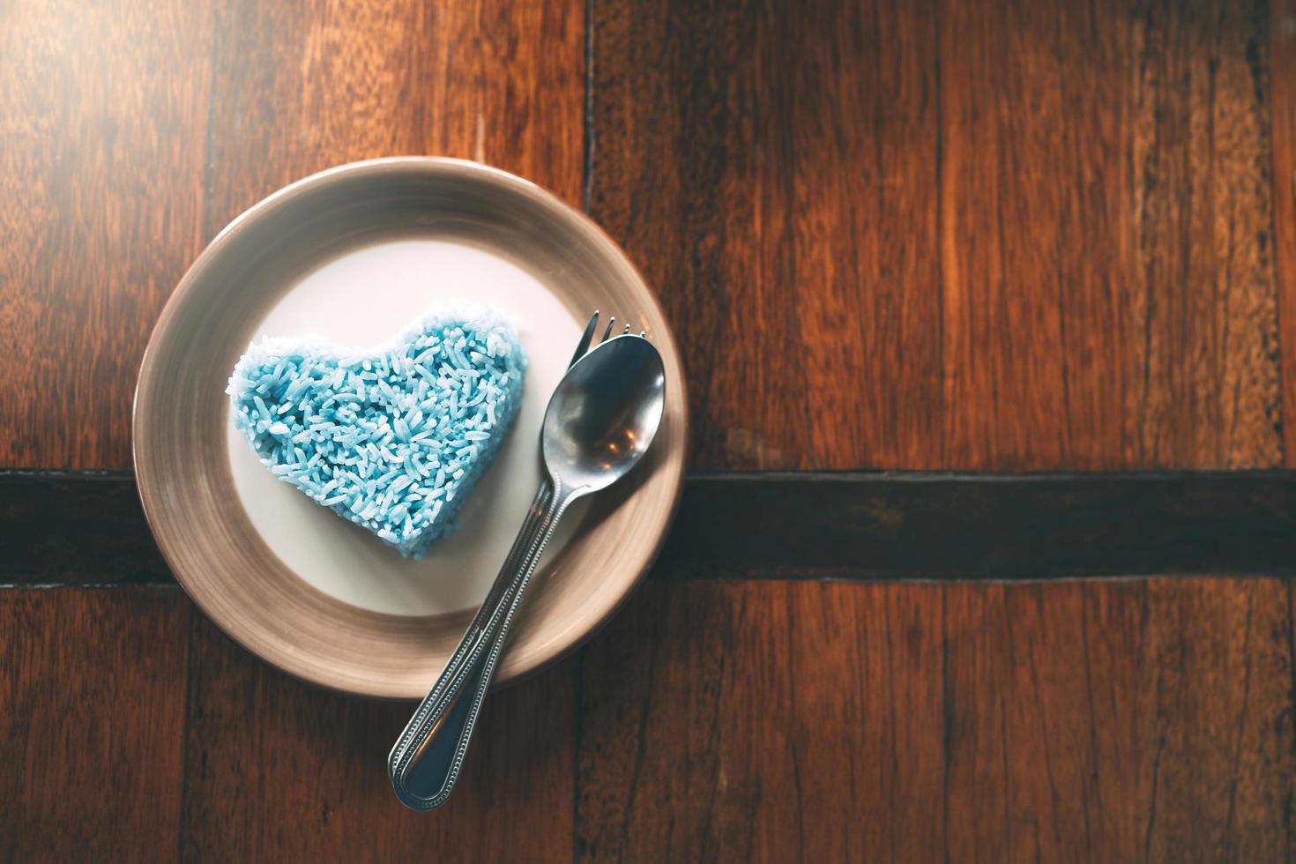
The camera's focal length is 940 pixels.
would the heart-shaped rice at (386, 419) be more than 23 centimetres across
[1] No
[2] Yes
[1]
How long would the fork be if I held it up to a ruler?
[1] 19.0 centimetres
[2] 28.6 centimetres
[3] 43.1 centimetres
[4] 65.0 centimetres
[1]
What distance separates the heart-shaped rice at (386, 419) from the camera?
[1] 15.8 centimetres
[2] 23.0 centimetres
[3] 33.5 centimetres
[3]
Quick check: width of the ceramic plate?
[1] 68.3 centimetres
[2] 20.5 centimetres
[3] 37.4 centimetres
[2]
Now find how far the fork at (473, 676) is from the heart-shaped rice at (386, 419).
[1] 2.4 centimetres
[2] 4.9 centimetres
[3] 9.9 centimetres
[4] 1.2 centimetres
[3]
